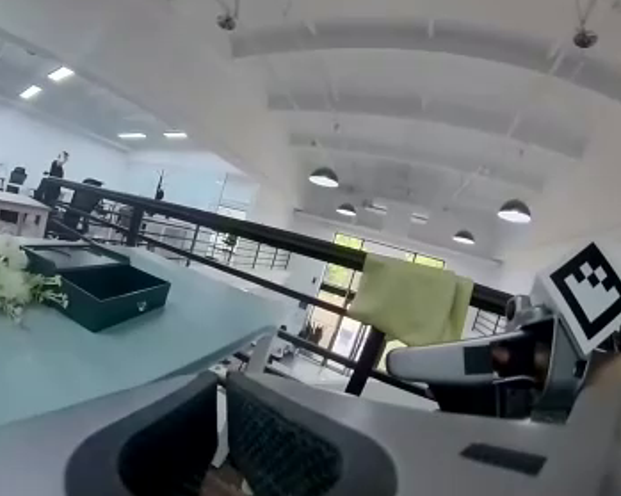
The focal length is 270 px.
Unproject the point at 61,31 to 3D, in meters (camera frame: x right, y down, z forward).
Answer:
(-1.993, -2.017, 1.283)

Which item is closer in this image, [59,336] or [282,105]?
[59,336]

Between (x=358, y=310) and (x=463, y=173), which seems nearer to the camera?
(x=358, y=310)

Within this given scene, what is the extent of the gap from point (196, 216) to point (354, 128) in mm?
4546

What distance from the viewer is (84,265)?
37.9 cm

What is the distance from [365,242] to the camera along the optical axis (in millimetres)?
6660

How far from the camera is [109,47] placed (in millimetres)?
1784

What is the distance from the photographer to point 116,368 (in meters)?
0.263

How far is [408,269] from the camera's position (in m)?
0.952

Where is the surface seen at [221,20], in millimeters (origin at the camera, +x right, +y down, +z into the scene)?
(-650, -2111, 1943)

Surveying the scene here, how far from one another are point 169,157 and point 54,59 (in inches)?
135.27

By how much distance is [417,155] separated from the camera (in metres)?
5.168

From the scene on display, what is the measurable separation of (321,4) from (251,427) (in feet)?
12.414

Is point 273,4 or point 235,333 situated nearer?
point 235,333

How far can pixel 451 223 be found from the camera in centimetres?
654.6

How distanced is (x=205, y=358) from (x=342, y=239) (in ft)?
20.563

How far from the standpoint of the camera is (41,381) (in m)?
0.172
